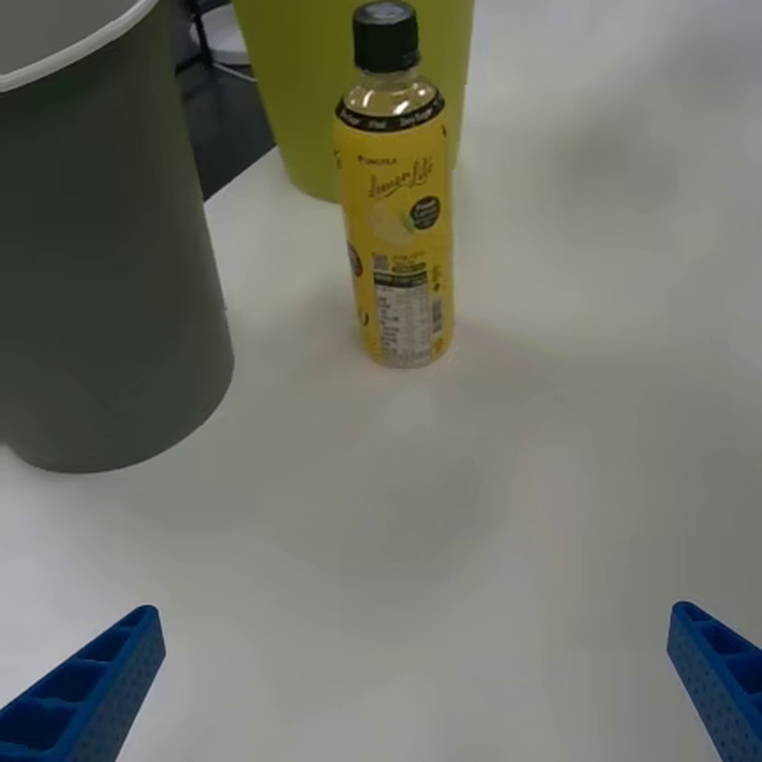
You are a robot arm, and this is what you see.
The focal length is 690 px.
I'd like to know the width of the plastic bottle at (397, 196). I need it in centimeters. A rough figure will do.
About 6 centimeters.
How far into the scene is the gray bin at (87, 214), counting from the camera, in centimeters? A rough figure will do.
Approximately 29 centimeters.
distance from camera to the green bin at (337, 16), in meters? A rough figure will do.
0.45 meters or so.
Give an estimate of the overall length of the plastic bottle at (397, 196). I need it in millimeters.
Around 205 millimeters, longest side.
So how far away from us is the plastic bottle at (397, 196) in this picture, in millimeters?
Maybe 352 millimeters.
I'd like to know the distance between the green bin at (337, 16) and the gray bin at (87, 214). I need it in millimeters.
251 millimeters
